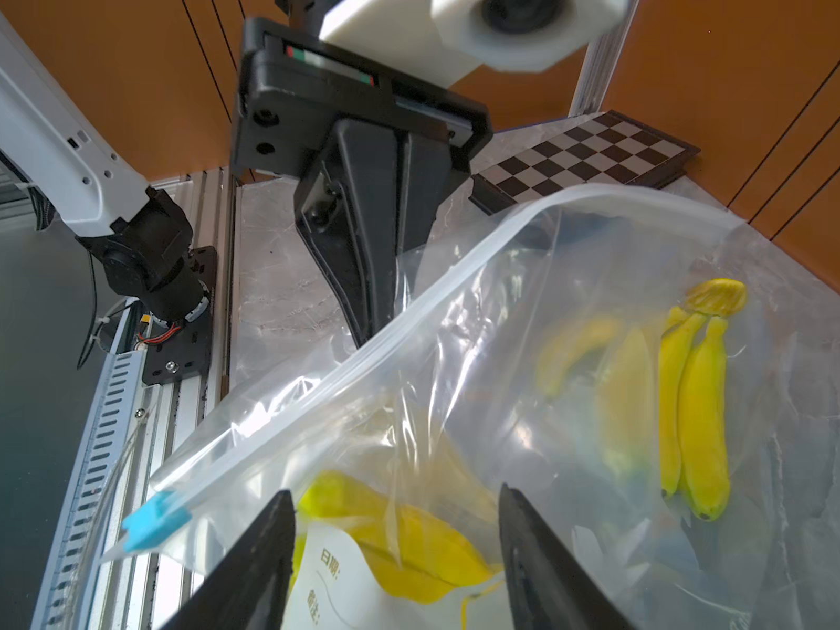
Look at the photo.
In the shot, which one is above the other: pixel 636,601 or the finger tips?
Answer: the finger tips
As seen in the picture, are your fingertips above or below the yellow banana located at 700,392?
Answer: below
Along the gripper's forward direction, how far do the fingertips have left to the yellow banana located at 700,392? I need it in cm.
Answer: 19.6
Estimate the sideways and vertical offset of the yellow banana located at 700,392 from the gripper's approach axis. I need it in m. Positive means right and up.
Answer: [0.275, -0.121]
